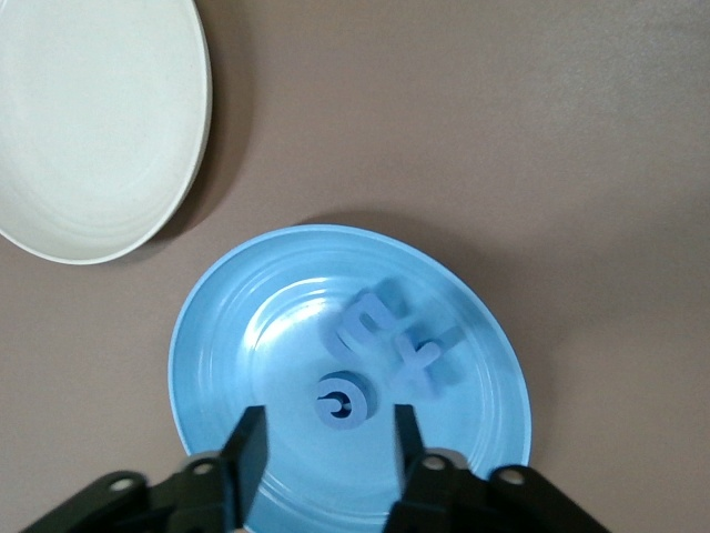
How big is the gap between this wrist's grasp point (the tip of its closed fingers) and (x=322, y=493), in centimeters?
12.8

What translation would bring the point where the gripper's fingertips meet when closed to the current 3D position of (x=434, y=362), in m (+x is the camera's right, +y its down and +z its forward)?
(0.051, -0.011, 0.060)

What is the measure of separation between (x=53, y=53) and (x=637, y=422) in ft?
1.26

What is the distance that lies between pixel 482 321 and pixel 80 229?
24.9cm

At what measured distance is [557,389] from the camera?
215 mm

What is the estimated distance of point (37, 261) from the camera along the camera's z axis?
0.30 m

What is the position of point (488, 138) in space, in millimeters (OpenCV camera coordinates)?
(62, -61, 201)

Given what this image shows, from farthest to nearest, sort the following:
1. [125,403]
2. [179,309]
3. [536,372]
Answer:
[125,403] → [179,309] → [536,372]

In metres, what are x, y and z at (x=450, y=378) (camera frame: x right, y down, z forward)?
(0.048, 0.057, 0.221)

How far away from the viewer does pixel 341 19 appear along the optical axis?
0.687 feet

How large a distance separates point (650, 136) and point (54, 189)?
0.34 m

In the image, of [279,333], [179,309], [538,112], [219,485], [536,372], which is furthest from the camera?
[179,309]

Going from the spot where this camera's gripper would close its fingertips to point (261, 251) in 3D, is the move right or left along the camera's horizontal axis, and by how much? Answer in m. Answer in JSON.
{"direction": "left", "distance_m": 0.039}

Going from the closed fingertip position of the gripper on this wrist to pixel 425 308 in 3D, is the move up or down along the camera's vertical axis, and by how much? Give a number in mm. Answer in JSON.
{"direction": "up", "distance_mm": 40}

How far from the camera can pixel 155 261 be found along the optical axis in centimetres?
27.0

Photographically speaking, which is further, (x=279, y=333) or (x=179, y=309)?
(x=179, y=309)

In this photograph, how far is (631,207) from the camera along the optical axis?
0.624 ft

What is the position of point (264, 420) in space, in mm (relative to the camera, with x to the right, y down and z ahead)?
(-34, 55, 155)

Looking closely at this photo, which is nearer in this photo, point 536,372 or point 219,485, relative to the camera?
point 219,485

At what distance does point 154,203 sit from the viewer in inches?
9.92

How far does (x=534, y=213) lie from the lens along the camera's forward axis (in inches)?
7.96

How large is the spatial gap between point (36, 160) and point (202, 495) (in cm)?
27.7

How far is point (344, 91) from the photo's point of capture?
0.22m

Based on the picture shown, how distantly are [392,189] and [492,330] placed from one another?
8.4 cm

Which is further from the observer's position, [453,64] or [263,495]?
[263,495]

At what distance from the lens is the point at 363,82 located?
212 millimetres

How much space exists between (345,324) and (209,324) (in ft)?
0.27
